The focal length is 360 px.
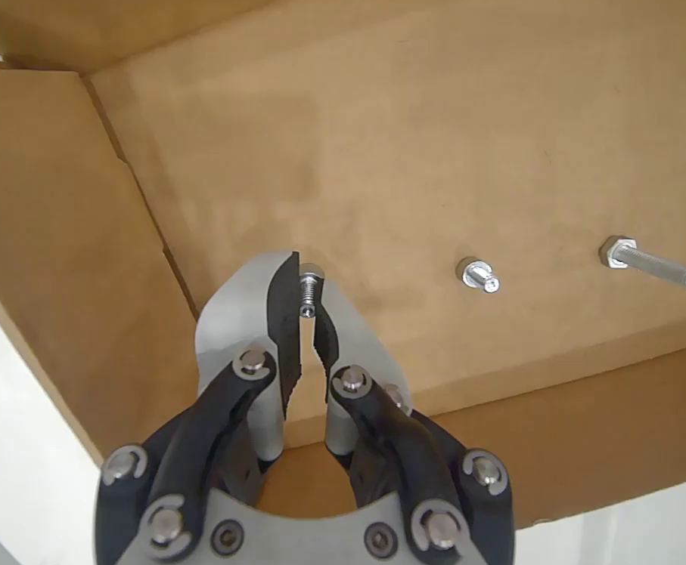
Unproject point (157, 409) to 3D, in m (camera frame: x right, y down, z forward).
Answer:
(-0.073, 0.051, 0.135)

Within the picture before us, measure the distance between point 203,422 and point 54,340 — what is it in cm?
6.6

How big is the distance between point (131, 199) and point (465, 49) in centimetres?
14.3

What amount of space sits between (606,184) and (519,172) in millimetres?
40

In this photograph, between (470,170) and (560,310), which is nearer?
(470,170)

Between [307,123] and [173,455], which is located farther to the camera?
[307,123]

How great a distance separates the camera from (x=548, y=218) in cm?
16.6

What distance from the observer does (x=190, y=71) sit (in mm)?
132

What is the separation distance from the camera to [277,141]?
0.14 metres

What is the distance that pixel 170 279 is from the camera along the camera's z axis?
15.2 centimetres

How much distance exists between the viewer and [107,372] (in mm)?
117

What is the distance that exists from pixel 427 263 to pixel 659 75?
0.391 ft

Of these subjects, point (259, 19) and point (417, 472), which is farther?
point (259, 19)

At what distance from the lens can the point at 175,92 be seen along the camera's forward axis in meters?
0.13

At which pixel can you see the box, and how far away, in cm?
(437,109), 14.6 cm

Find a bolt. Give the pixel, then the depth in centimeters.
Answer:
[308, 297], 13.3 centimeters

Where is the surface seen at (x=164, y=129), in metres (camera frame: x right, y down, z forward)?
(-0.072, -0.062, 0.138)

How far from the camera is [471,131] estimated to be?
0.493ft

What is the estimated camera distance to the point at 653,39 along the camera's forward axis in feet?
0.47
